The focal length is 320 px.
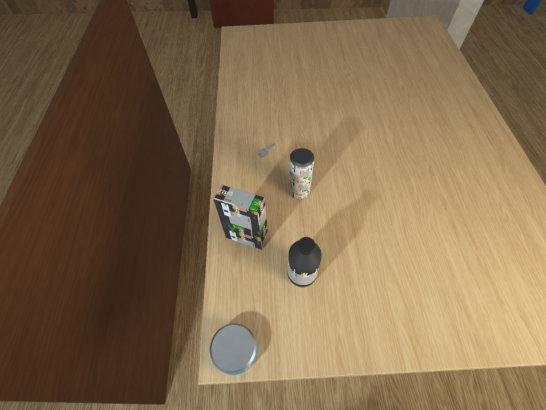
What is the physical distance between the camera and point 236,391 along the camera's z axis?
1.30 metres

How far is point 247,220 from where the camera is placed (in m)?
0.62

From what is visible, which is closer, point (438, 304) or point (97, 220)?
point (438, 304)

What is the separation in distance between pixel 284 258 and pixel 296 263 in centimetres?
11.9

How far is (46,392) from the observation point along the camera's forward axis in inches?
25.13

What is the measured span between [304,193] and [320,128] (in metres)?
0.25

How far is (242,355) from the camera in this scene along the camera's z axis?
56.6 cm

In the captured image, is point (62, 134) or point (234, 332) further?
point (62, 134)

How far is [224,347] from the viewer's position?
57.4cm

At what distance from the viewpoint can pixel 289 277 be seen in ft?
2.17

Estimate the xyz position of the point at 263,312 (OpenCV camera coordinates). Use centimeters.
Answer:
(-1.9, 21.8, 63.9)

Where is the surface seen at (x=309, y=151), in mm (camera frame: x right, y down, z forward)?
(81, -116, 690)

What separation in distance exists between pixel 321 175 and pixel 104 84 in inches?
27.45

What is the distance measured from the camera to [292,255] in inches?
23.13

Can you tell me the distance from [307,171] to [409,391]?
3.721 ft

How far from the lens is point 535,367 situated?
132.9 centimetres

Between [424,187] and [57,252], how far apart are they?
2.852 feet

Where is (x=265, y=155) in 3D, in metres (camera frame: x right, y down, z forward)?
(-0.021, -0.135, 0.860)

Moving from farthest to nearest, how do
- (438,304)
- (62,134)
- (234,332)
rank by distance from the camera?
(62,134)
(438,304)
(234,332)

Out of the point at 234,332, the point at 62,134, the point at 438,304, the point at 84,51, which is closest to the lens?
the point at 234,332

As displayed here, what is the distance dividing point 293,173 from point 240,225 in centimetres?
16.7

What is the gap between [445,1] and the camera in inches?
65.89
